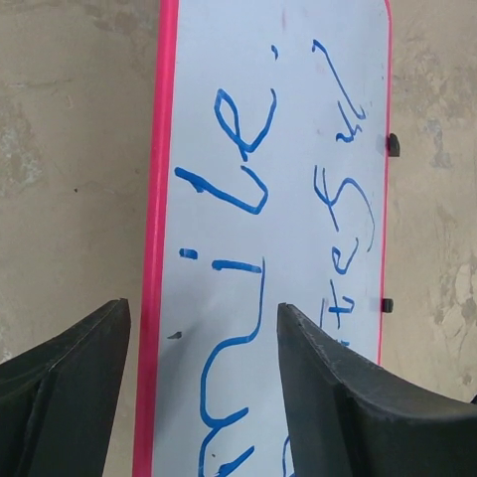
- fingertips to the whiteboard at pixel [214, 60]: 10cm
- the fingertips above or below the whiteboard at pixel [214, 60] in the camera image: below
